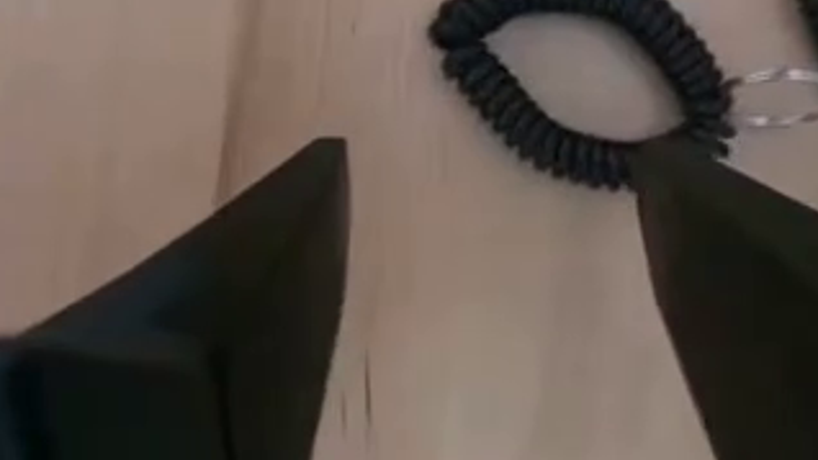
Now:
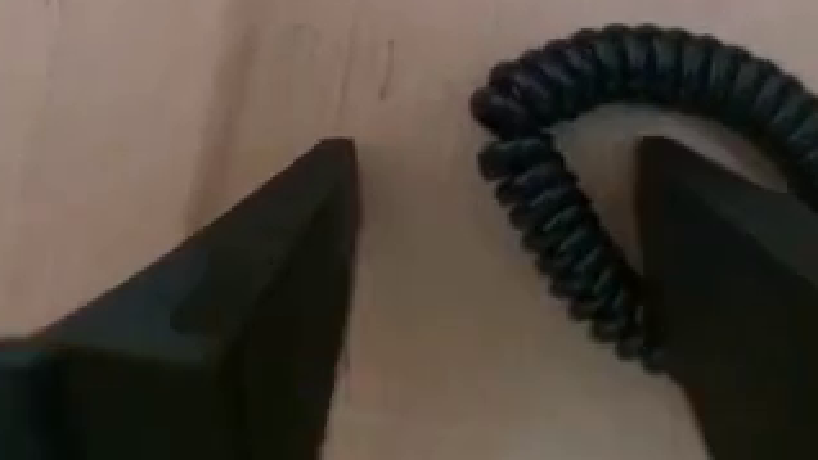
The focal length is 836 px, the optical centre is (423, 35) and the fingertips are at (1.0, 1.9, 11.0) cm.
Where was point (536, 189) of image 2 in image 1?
[481, 81]
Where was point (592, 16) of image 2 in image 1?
out of view
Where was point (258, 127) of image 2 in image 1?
[268, 57]
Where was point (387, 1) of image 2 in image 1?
out of view
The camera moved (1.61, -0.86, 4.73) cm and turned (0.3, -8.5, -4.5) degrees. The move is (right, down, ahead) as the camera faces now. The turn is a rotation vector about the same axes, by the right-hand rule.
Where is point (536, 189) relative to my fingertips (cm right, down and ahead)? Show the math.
Same point in image 1: (481, 81)
Lens distortion: small
Without the rotation = (481, 81) rotated by (-0.3, 8.5, 4.5) degrees = (604, 96)
Parallax in y = 96 - 189 = -93 px
Pixels from centre = 96 - 35 = 61 px
Depth = (focal length × move down - pixels from centre × move ahead) / parallax = (836 × (-0.86) - 61 × 4.73) / (-93) = (-718.96 - 288.53) / (-93) = -1007.49 / (-93) = 10.8 cm
Right of the camera = (x - centre x) × depth / focal length = (536 - 423) × 10.8 / 836 = 1.5 cm
Down from the camera = (y - centre y) × depth / focal length = (189 - 35) × 10.8 / 836 = 2.0 cm
From the fingertips = (right, down, depth) - fingertips = (1.5, 2.0, 10.8) - (1.0, 1.9, 11.0) = (0.5, 0.1, -0.2) cm
Is that point where the fingertips would close? yes
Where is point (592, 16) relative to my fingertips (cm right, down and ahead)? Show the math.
Same point in image 1: out of view, so can't triangulate
Depth ≈ 10.9 cm
Right of the camera = (x - centre x) × depth / focal length = (592 - 423) × 10.9 / 836 = 2.2 cm
Down from the camera = (y - centre y) × depth / focal length = (16 - 35) × 10.9 / 836 = -0.2 cm
From the fingertips = (right, down, depth) - fingertips = (2.2, -0.2, 10.9) - (1.0, 1.9, 11.0) = (1.2, -2.1, -0.1) cm
Is that point where the fingertips would close? no
